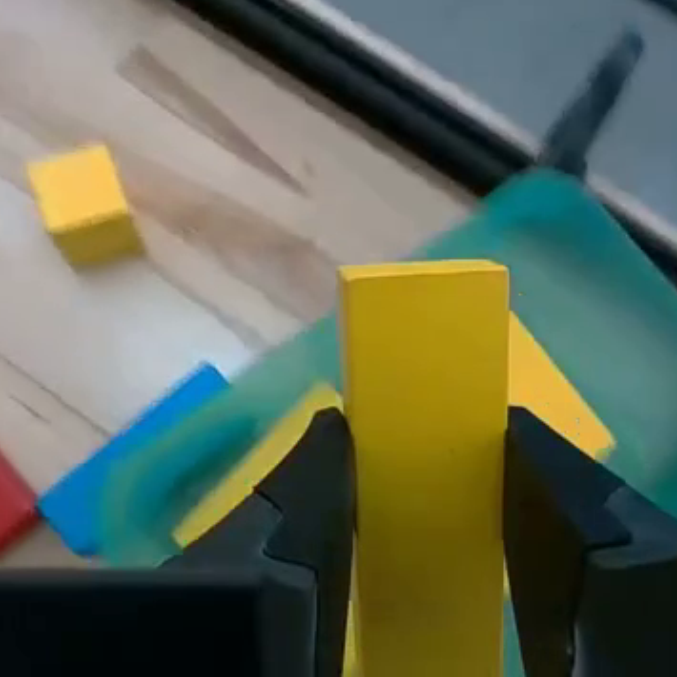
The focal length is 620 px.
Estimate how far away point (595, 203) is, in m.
0.21
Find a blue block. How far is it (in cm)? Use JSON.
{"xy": [71, 504], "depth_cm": 20.5}
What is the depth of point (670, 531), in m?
0.07
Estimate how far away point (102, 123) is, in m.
0.27
